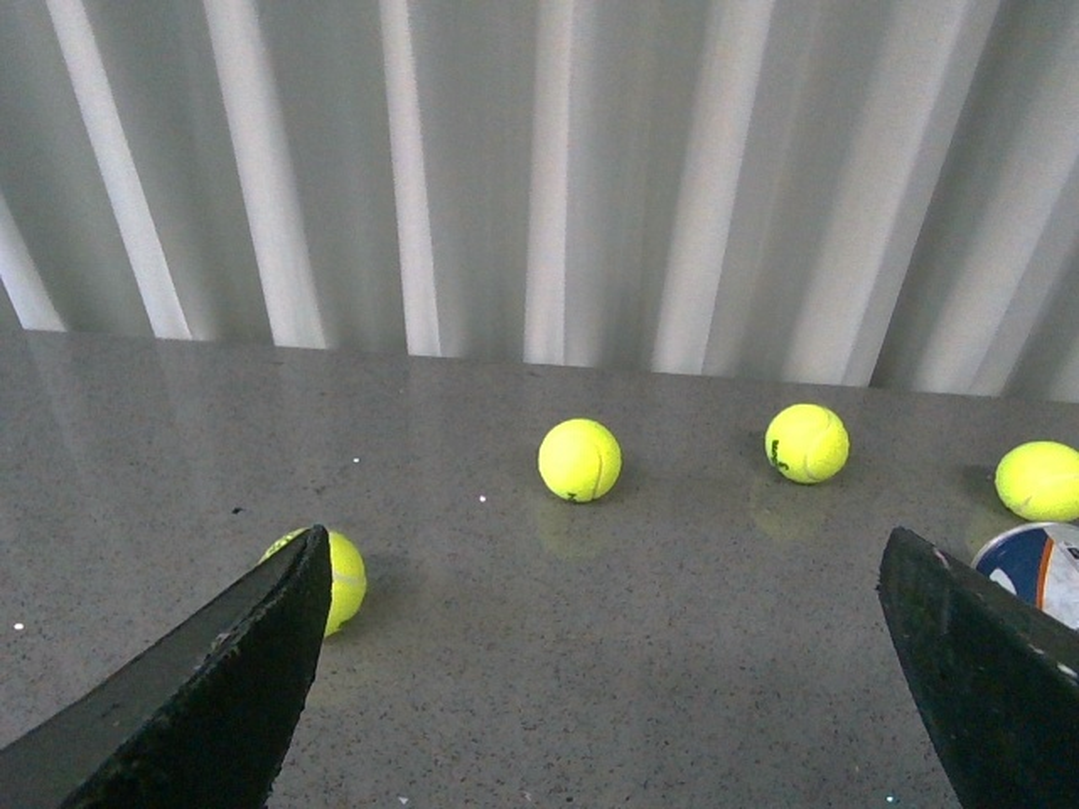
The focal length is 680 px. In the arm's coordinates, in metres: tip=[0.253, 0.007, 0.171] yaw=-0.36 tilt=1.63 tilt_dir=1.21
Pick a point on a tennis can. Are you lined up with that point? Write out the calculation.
Tennis can: at (1034, 565)
Going straight down, the gripper lands: below the picture
Error right in the picture: about 0.269 m
Error up in the picture: about 0.208 m
Picture right, in the arm's axes = (cos(yaw), sin(yaw)) = (cos(-0.36), sin(-0.36)) = (0.936, -0.352)
Picture up, in the arm's axes = (-sin(yaw), cos(yaw)) = (0.352, 0.936)
Move = error right * picture right + error up * picture up = 0.269 * (0.936, -0.352) + 0.208 * (0.352, 0.936) = (0.325, 0.100) m
Goal = tip + move = (0.253, 0.007) + (0.325, 0.100) = (0.578, 0.107) m
Length of the move = sqrt(0.325^2 + 0.100^2) = 0.340 m
Lined up (within 0.02 m)? 0.340 >= 0.02, so no
